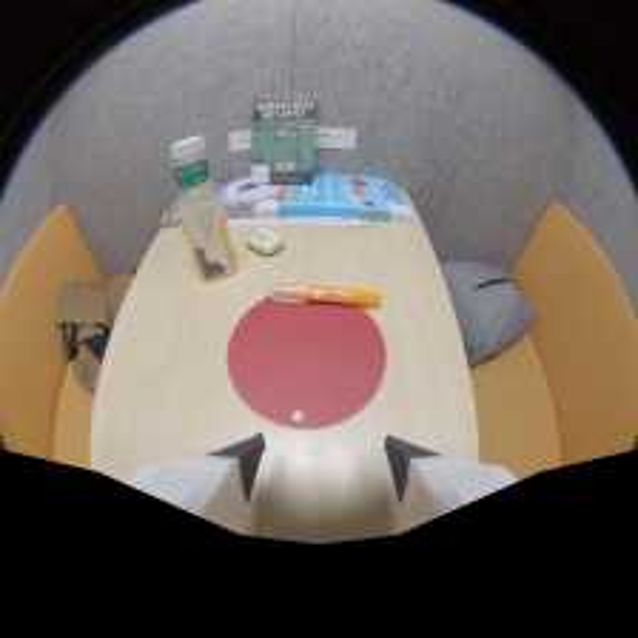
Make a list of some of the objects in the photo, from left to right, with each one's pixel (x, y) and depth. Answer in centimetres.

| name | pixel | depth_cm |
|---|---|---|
| clear plastic bottle | [200, 212] | 24.1 |
| orange highlighter pen | [277, 291] | 29.1 |
| green book | [283, 146] | 42.4 |
| red round mat | [297, 365] | 25.3 |
| white power strip | [326, 138] | 44.5 |
| blue package | [328, 195] | 44.8 |
| gray bag | [491, 311] | 47.8 |

